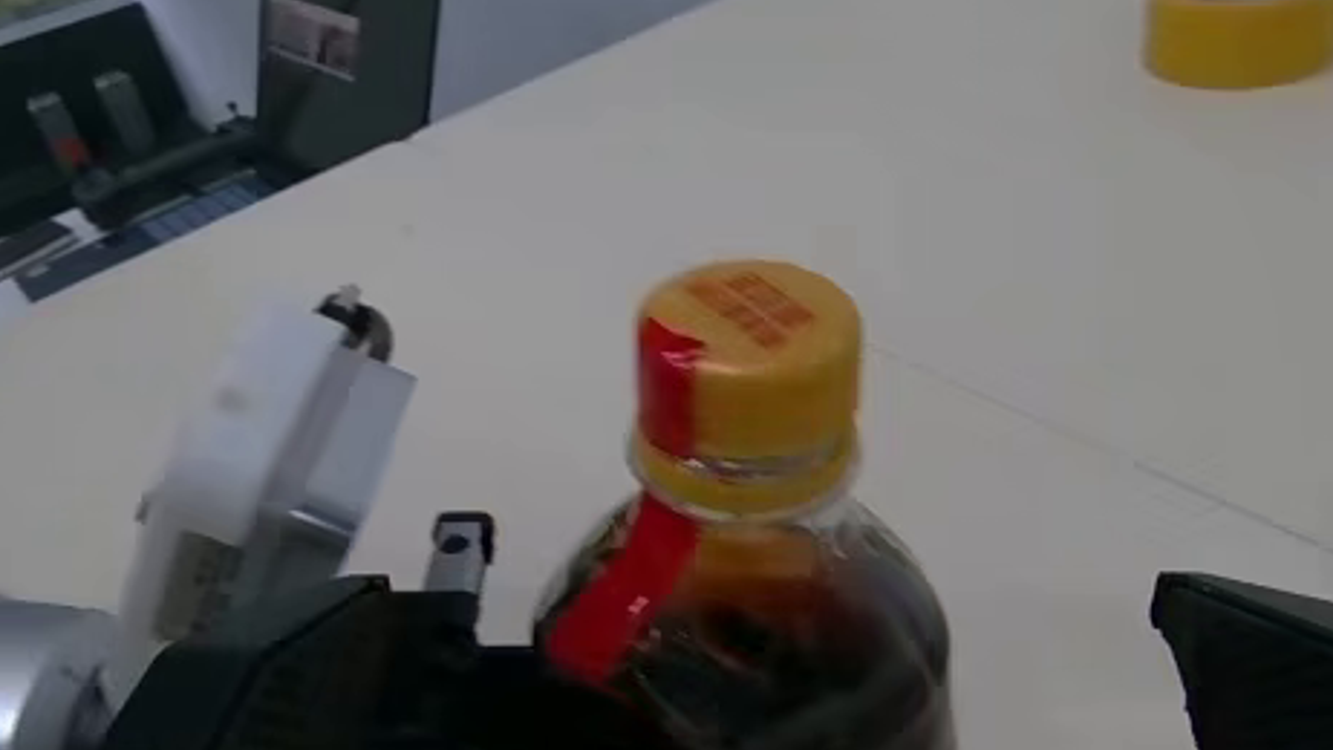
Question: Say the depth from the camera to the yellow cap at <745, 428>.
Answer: ~14.2 cm

